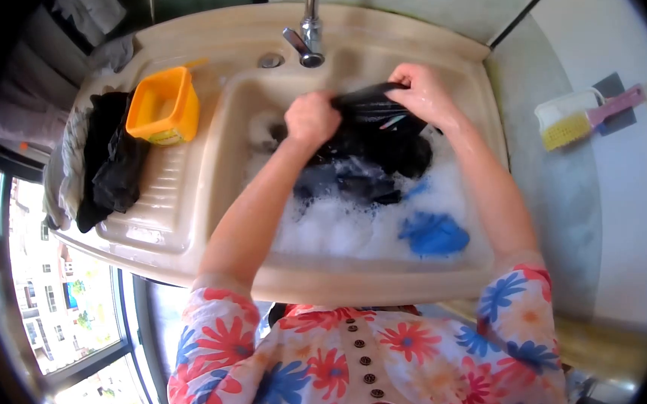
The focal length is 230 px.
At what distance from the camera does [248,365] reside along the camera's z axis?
15.0 cm

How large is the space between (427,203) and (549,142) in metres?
0.31

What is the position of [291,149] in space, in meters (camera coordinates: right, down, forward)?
(-0.041, -0.068, 0.292)

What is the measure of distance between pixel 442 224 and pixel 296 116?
0.37 meters

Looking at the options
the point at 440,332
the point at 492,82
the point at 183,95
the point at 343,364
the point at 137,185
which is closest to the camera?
the point at 343,364

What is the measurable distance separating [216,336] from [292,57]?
19.05 inches

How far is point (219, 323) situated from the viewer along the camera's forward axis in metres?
0.18

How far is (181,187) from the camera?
37.6 cm

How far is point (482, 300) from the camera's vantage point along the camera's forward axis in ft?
0.74

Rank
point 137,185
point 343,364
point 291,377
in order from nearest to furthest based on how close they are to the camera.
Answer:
point 291,377, point 343,364, point 137,185

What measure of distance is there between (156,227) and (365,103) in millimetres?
434

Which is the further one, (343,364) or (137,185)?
(137,185)

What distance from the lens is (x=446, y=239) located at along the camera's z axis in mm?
444

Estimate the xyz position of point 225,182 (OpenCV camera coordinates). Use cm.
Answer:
(-18.5, -3.6, 41.0)

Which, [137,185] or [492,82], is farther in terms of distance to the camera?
[492,82]

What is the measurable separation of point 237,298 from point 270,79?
39.4cm

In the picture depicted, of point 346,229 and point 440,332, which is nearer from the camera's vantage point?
point 440,332

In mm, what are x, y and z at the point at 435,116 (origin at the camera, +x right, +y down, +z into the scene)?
(134, -104, 244)

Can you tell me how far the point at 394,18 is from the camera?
0.38 meters

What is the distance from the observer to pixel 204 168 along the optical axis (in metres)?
0.37

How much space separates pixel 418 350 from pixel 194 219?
387 millimetres

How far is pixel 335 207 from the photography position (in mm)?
490

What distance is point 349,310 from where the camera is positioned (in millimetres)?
312
